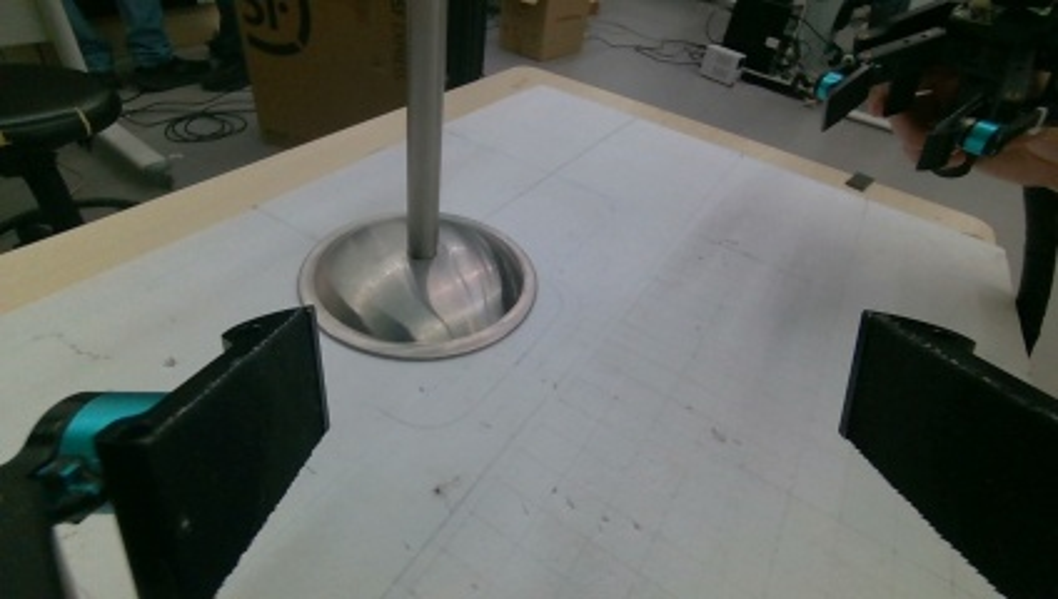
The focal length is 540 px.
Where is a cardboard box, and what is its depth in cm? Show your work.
Position in the image: (530, 36)
Opposite edges: (502, 29), (585, 29)
Size in pixels = 585 - 502 = 83 px
True size ~ 45.2 cm
Distance from the camera = focal length * true size / size in pixels = 540 * 45.2 / 83 = 294.1 cm
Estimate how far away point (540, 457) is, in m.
0.259
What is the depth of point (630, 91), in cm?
258.3
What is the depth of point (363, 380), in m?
0.281
